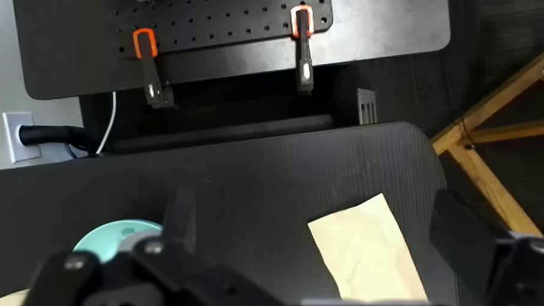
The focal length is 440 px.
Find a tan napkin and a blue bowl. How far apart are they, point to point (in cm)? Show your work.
Tan napkin: pixel (358, 235), depth ≈ 58.8 cm
Blue bowl: pixel (100, 242), depth ≈ 60.0 cm
Offset across the image ≈ 34.6 cm
Depth offset = 60.0 - 58.8 = 1.2 cm
Total distance = √(offset across the image² + depth offset²) = √(34.6² + 1.2²) = 34.6 cm
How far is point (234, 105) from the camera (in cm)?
148.2
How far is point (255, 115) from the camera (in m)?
1.476
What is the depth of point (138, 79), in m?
0.612
